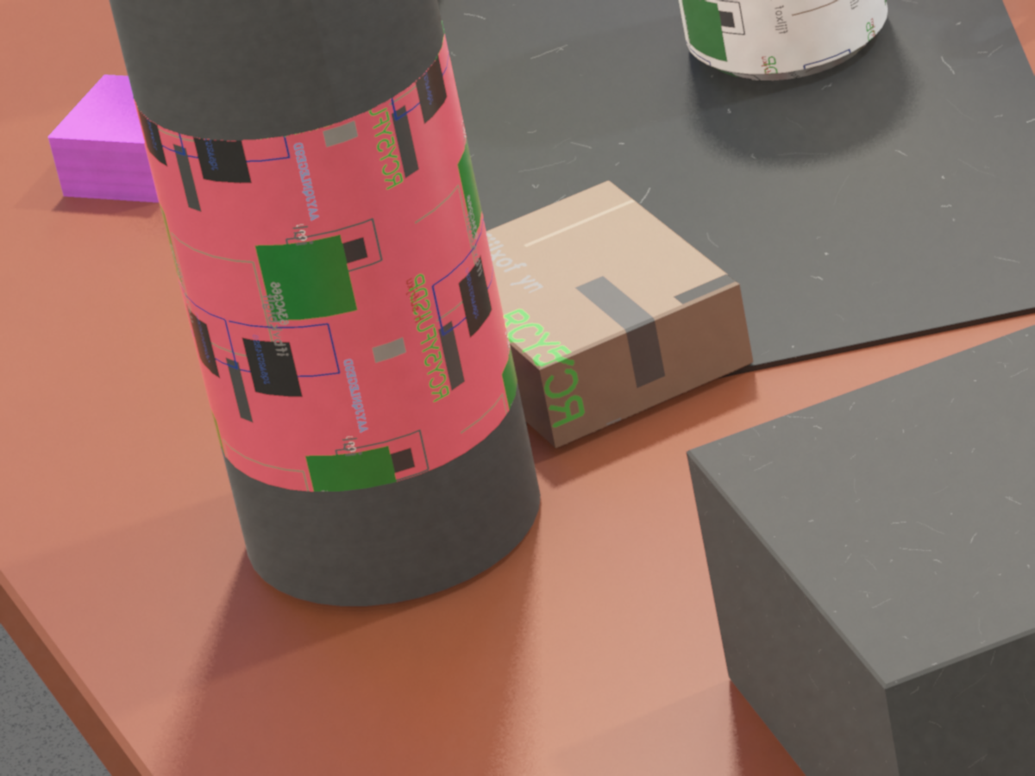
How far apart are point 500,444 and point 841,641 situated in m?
0.201

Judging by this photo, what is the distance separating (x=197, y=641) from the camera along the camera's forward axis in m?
1.372

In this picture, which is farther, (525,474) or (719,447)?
(525,474)

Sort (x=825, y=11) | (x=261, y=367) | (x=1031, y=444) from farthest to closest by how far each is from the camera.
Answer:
(x=825, y=11) → (x=261, y=367) → (x=1031, y=444)

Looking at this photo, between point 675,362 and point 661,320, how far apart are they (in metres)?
0.016

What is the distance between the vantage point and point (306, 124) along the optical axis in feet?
4.213

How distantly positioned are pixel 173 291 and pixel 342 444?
22.0cm

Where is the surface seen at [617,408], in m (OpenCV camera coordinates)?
(0.030, 0.006, 1.423)

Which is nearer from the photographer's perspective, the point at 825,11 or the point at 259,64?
the point at 259,64

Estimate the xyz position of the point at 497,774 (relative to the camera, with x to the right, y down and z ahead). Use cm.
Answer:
(-0.5, 10.5, 129.2)

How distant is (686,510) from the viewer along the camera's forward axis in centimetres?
138.4

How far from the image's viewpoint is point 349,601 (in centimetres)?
136.8

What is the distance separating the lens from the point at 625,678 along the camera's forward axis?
132.0cm

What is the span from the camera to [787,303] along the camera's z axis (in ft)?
4.812

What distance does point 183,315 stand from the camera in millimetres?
1530

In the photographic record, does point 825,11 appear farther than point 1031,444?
Yes

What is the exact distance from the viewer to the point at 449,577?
1.367 m

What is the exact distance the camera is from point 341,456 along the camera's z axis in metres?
1.340

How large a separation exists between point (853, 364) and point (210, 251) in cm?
22.2

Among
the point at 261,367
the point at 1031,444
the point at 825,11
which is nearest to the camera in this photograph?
the point at 1031,444

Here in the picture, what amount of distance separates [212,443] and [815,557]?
298 mm

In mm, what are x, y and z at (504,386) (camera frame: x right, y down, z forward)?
(-4, 0, 1364)

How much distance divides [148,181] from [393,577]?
27.5 centimetres
